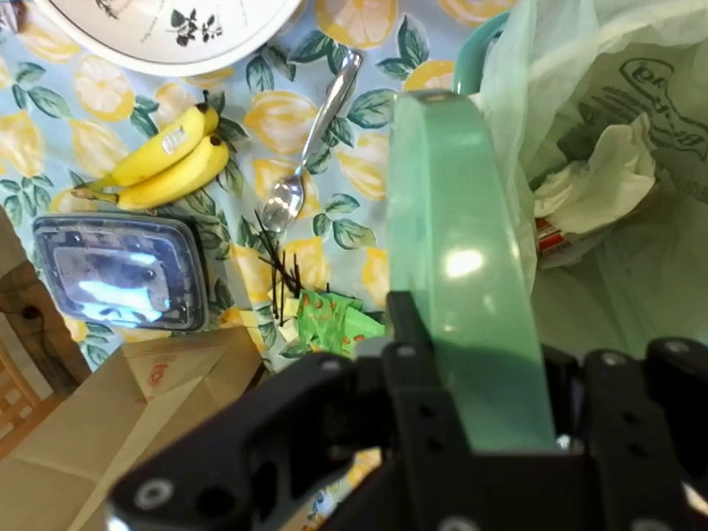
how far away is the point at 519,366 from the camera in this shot It's about 4.9 inches away.
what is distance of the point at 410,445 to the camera Roughly 3.5 inches from the viewpoint.
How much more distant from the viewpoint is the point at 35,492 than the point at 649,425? Close to 17.5 inches.
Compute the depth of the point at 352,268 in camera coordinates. Approximately 23.9 inches.
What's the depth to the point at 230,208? 23.7 inches.
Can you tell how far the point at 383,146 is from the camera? Close to 21.3 inches.
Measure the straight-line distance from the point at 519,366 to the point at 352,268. Around 19.1 inches, point to point.
